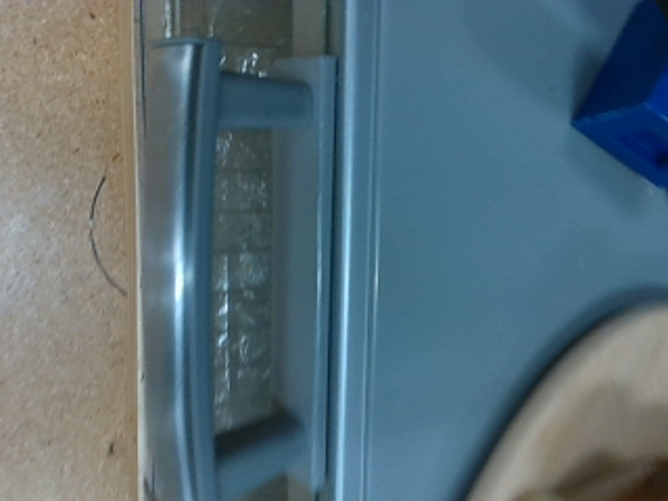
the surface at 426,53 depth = 190 mm
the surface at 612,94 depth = 200 mm
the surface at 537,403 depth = 211 mm
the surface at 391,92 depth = 188 mm
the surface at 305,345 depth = 202 mm
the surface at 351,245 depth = 192 mm
